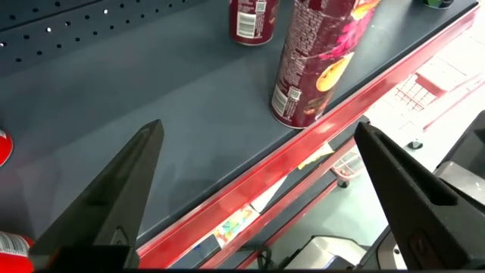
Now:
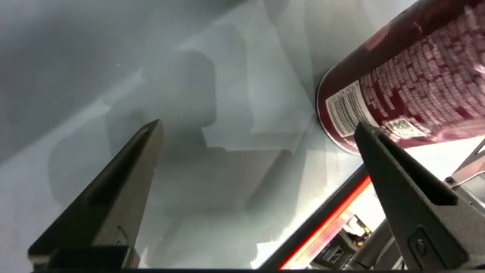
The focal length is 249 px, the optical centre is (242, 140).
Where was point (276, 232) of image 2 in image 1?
[254, 152]
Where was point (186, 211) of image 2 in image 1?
[207, 140]
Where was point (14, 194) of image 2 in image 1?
[127, 127]
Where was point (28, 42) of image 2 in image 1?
[142, 71]
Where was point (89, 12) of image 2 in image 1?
[170, 61]
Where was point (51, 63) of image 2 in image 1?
[151, 79]
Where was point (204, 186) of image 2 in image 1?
[217, 129]
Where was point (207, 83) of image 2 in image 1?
[222, 88]
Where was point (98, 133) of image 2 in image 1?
[168, 106]
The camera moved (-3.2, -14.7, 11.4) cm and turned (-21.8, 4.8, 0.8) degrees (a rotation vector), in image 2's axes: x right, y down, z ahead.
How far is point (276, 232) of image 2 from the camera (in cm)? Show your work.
In image 1: (254, 152)
Lens distortion: small
Without the rotation = (254, 152) rotated by (21.8, -4.8, -0.8) degrees = (232, 54)
Shift in y = 54 − 232 = -178 px
Pixels from centre = 54 − 140 = -86 px
Depth = (focal length × move down − pixels from centre × move ahead) / shift = (249 × (-14.7) − (-86) × 11.4) / (-178) = (-3660.3 − (-980.4)) / (-178) = -2679.9 / (-178) = 15.1 cm
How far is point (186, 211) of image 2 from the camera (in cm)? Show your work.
In image 1: (207, 140)
Lens distortion: small
Without the rotation = (207, 140) rotated by (21.8, -4.8, -0.8) degrees = (181, 40)
Shift in y = 40 − 211 = -171 px
Pixels from centre = 40 − 140 = -100 px
Depth = (focal length × move down − pixels from centre × move ahead) / shift = (249 × (-14.7) − (-100) × 11.4) / (-171) = (-3660.3 − (-1140)) / (-171) = -2520.3 / (-171) = 14.7 cm
